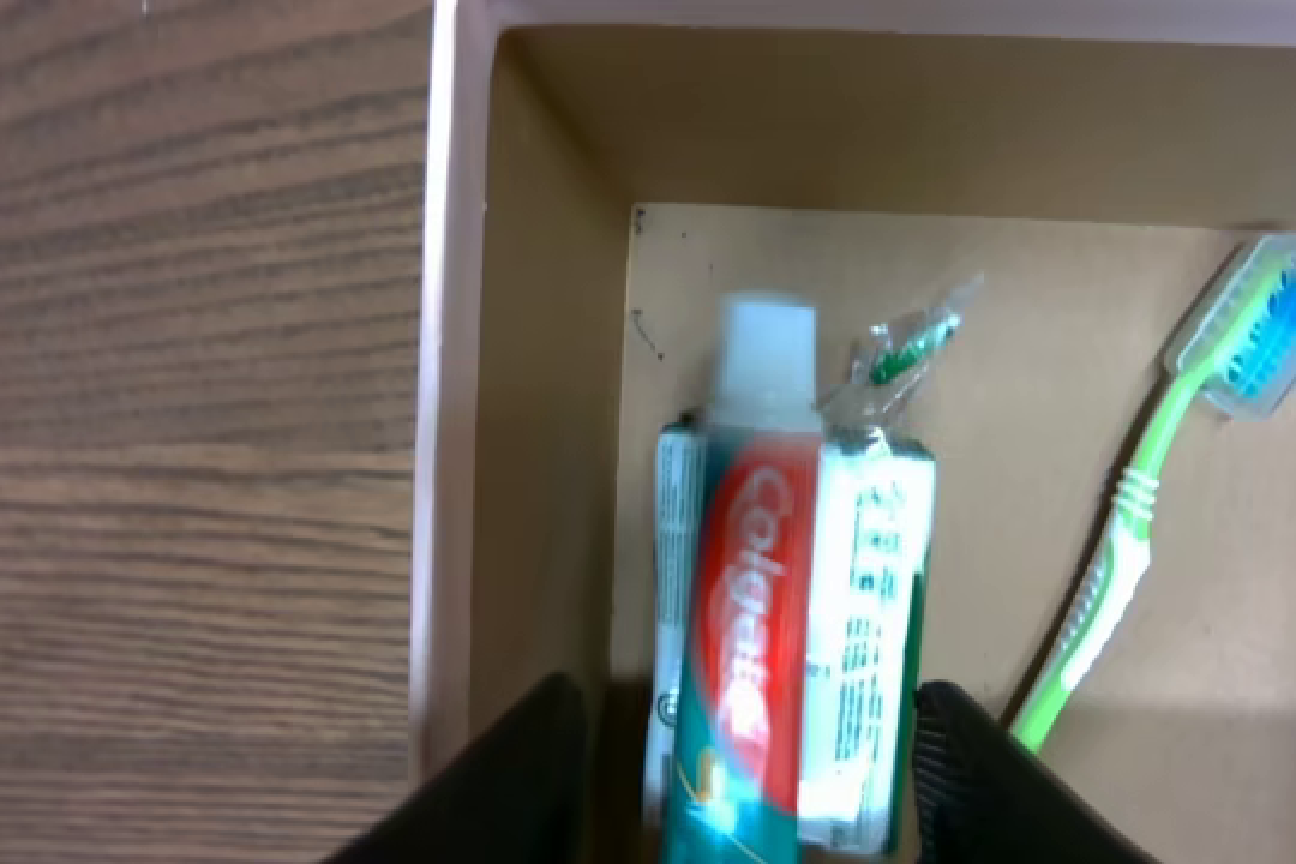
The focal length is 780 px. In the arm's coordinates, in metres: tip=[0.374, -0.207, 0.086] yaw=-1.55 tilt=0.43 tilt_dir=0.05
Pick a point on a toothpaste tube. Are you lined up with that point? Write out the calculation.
Toothpaste tube: at (730, 819)
Spot straight below the gripper: (750, 667)
Gap right in the picture ≈ -0.003 m
Gap up in the picture ≈ -0.025 m
Picture right, in the arm's axes = (cos(yaw), sin(yaw)) = (cos(-1.55), sin(-1.55)) = (0.021, -1.000)
Picture up, in the arm's axes = (-sin(yaw), cos(yaw)) = (1.000, 0.021)
Move = gap right * picture right + gap up * picture up = -0.003 * (0.021, -1.000) + (-0.025) * (1.000, 0.021) = (-0.025, 0.002) m
Target = tip + move = (0.374, -0.207) + (-0.025, 0.002) = (0.349, -0.205) m
Length of the move = sqrt((-0.025)^2 + 0.002^2) = 0.025 m
Lined up (within 0.02 m)? 0.025 >= 0.02, so no
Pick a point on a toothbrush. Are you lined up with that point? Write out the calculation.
Toothbrush: at (1246, 339)
Spot straight below the gripper: (750, 667)
Gap right in the picture ≈ 0.109 m
Gap up in the picture ≈ 0.055 m
Picture right, in the arm's axes = (cos(yaw), sin(yaw)) = (cos(-1.55), sin(-1.55)) = (0.021, -1.000)
Picture up, in the arm's axes = (-sin(yaw), cos(yaw)) = (1.000, 0.021)
Move = gap right * picture right + gap up * picture up = 0.109 * (0.021, -1.000) + 0.055 * (1.000, 0.021) = (0.057, -0.108) m
Target = tip + move = (0.374, -0.207) + (0.057, -0.108) = (0.431, -0.315) m
Length of the move = sqrt(0.057^2 + (-0.108)^2) = 0.122 m
Lined up (within 0.02 m)? 0.122 >= 0.02, so no
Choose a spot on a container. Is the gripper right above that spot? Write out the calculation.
Container: at (841, 152)
Spot straight below the gripper: (750, 667)
Gap right in the picture ≈ 0.015 m
Gap up in the picture ≈ 0.084 m
Picture right, in the arm's axes = (cos(yaw), sin(yaw)) = (cos(-1.55), sin(-1.55)) = (0.021, -1.000)
Picture up, in the arm's axes = (-sin(yaw), cos(yaw)) = (1.000, 0.021)
Move = gap right * picture right + gap up * picture up = 0.015 * (0.021, -1.000) + 0.084 * (1.000, 0.021) = (0.084, -0.013) m
Target = tip + move = (0.374, -0.207) + (0.084, -0.013) = (0.458, -0.220) m
Length of the move = sqrt(0.084^2 + (-0.013)^2) = 0.085 m
Lined up (within 0.02 m)? 0.085 >= 0.02, so no
